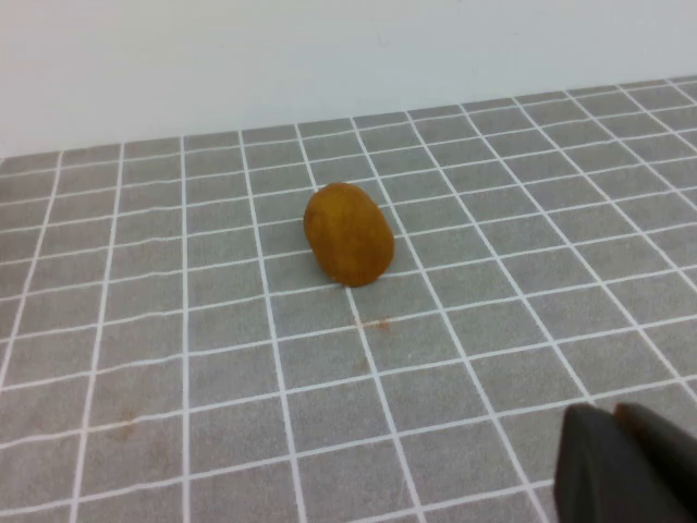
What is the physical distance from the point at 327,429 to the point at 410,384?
55 mm

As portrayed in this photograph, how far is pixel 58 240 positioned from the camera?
17.15 inches

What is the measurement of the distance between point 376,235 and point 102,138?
0.279 meters

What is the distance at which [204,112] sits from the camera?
557 mm

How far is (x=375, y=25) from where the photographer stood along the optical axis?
54.3 cm

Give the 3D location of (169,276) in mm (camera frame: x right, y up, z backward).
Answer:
(-112, 0, -419)

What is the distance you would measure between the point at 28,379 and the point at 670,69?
60.1cm

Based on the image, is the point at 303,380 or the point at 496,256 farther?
the point at 496,256

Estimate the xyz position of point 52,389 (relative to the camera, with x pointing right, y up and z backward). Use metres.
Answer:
(-0.150, -0.058, -0.340)

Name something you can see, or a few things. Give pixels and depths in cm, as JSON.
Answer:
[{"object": "fruit", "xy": [349, 233], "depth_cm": 39.9}]

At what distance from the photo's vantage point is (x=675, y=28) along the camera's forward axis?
0.600 metres

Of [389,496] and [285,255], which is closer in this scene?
[389,496]

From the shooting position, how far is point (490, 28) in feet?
1.853

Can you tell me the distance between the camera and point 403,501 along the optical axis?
0.302m

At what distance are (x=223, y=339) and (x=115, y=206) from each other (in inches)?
6.07

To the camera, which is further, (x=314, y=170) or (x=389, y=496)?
(x=314, y=170)

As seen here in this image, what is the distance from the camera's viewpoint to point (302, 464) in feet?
1.030

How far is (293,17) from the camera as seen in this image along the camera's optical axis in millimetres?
525
